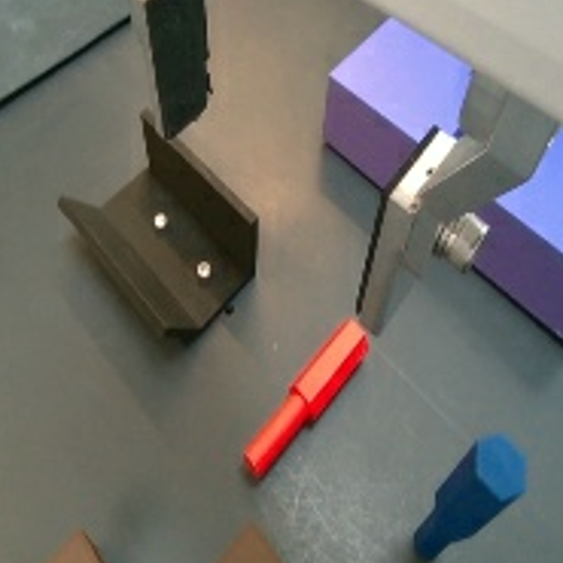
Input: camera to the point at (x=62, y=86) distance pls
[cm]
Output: 44.1 cm
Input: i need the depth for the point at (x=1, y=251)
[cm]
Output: 35.4 cm
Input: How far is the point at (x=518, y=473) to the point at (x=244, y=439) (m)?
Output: 0.159 m
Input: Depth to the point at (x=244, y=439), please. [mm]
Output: 303 mm
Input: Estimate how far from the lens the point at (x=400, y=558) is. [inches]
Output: 11.0 in
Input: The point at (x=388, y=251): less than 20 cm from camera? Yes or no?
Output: Yes
